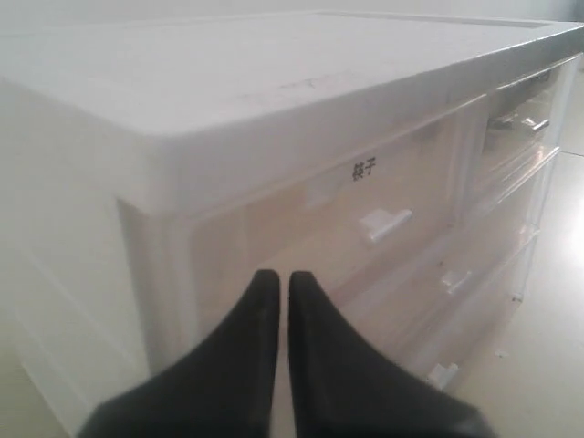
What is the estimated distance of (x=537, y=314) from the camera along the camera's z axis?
396mm

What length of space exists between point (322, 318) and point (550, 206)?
578 millimetres

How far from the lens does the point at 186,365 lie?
0.230 ft

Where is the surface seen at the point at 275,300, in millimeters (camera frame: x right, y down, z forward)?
(-3, 22, 98)

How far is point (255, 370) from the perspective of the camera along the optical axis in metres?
0.069

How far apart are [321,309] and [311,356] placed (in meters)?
0.018

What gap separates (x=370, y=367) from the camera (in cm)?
7.1

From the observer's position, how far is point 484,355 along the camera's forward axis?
13.92 inches

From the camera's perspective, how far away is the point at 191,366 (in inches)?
2.74

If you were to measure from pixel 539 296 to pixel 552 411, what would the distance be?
13.3 centimetres

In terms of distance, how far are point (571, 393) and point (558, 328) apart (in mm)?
72

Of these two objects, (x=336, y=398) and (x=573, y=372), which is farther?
(x=573, y=372)

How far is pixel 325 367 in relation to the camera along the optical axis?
0.070m

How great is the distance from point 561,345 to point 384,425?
0.385m

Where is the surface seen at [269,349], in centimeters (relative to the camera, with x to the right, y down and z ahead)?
(-0.4, 2.7, 8.1)

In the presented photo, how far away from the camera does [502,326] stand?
1.241 feet

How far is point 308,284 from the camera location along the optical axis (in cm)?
10.5

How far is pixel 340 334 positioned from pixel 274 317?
1.5 centimetres

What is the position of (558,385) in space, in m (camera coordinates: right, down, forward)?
(0.195, 0.135, 0.329)
